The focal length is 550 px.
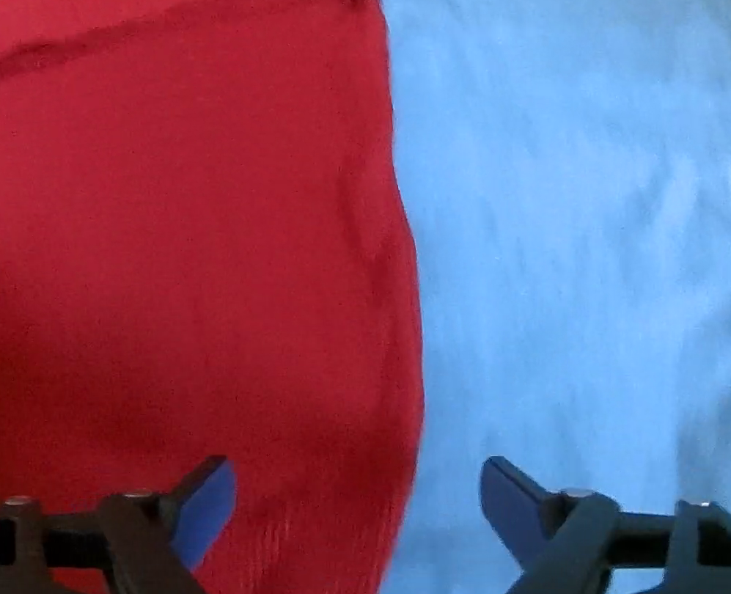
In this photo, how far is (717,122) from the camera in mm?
262

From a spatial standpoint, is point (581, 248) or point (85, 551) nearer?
point (85, 551)

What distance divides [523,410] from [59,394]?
18.9 cm

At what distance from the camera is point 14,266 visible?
24.0 cm

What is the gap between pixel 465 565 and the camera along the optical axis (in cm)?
16.4

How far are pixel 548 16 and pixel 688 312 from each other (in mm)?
227

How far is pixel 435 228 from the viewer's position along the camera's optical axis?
0.762 feet

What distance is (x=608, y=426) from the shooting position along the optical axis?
184 millimetres

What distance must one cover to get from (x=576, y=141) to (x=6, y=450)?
1.003 ft

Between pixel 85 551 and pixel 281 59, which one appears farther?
pixel 281 59

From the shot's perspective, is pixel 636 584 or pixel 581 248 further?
pixel 581 248

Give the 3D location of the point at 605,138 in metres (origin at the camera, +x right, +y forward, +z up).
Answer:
(0.124, 0.257, 0.084)

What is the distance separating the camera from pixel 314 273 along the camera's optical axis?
225mm

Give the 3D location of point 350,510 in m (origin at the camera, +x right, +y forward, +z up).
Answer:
(-0.005, 0.177, -0.073)

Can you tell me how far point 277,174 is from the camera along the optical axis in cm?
25.6

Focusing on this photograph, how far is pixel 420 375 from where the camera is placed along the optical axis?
7.86 inches

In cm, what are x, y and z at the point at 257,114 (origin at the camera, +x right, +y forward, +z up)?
(-5.7, 28.1, 10.0)

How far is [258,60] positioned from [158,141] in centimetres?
8.1

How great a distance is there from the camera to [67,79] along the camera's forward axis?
0.323 m

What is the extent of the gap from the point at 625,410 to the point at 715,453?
44 millimetres

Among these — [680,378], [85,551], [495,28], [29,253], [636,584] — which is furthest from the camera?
[495,28]

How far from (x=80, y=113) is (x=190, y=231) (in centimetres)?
14.6

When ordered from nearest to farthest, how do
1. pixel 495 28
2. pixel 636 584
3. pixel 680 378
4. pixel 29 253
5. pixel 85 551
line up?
pixel 85 551
pixel 636 584
pixel 680 378
pixel 29 253
pixel 495 28
